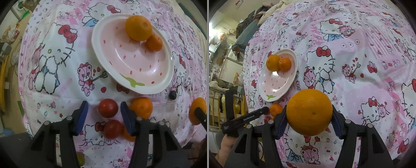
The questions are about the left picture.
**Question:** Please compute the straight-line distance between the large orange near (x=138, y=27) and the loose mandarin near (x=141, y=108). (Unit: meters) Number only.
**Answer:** 0.145

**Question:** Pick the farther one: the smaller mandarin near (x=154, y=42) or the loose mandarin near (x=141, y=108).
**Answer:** smaller mandarin

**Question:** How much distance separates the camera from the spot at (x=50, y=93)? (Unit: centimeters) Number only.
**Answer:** 10.6

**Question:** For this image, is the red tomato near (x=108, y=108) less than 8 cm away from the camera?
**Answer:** nope

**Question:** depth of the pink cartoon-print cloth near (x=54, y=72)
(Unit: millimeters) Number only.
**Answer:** 108

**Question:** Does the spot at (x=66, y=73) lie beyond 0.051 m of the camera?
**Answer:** yep

